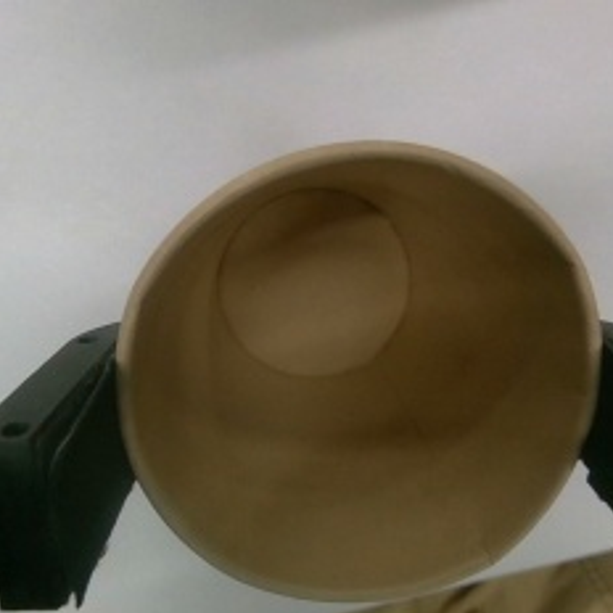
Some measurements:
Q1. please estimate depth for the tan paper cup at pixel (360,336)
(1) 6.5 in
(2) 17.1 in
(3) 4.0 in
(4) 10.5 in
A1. (1)

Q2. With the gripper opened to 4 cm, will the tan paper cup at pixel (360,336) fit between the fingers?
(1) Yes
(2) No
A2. (2)

